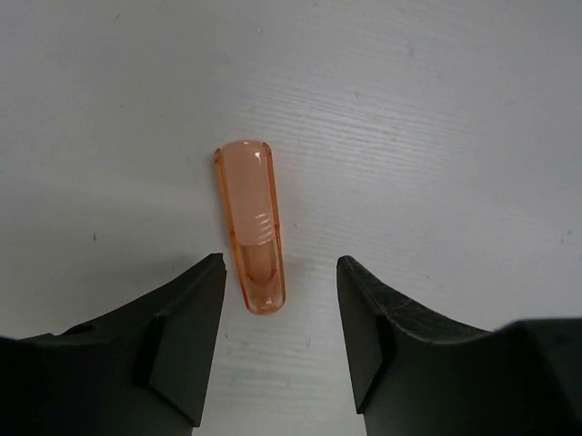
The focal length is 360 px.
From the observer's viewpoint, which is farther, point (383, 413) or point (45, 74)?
point (45, 74)

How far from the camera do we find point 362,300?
0.317ft

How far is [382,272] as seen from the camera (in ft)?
0.646

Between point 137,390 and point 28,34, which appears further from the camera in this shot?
point 28,34

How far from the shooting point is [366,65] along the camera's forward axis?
184 mm

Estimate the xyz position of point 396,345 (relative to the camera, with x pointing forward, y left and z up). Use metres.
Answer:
(0.066, -0.019, -0.023)

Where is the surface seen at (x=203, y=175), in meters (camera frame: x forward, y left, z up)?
(0.176, 0.045, 0.024)

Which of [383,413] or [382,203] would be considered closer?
[383,413]

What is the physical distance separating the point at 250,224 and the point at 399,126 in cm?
9.6

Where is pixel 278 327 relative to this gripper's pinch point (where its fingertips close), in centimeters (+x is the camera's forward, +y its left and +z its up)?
(4.1, 0.2, -4.0)

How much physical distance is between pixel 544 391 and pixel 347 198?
0.160 meters

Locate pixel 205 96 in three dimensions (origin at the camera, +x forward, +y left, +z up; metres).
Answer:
(0.173, 0.043, 0.062)

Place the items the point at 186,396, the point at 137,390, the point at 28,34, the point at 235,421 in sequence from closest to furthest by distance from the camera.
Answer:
1. the point at 137,390
2. the point at 186,396
3. the point at 28,34
4. the point at 235,421

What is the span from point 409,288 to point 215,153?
128 mm

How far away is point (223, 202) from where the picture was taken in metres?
0.178

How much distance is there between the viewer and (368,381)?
9.0 cm

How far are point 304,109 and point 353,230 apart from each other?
6.8cm

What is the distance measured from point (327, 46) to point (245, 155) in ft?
0.236

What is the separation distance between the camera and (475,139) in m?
0.198

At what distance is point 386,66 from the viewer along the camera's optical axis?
7.33 inches

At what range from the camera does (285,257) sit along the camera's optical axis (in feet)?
0.614

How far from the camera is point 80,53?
0.532ft

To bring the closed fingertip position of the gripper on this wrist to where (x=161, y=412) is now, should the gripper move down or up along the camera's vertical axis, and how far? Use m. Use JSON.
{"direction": "down", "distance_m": 0.027}

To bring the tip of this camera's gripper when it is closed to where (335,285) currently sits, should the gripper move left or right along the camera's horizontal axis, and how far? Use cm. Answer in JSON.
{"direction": "right", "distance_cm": 2.8}

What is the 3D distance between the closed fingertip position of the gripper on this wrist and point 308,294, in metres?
0.049

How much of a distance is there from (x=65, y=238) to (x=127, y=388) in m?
0.133

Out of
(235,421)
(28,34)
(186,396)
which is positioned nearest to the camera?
(186,396)
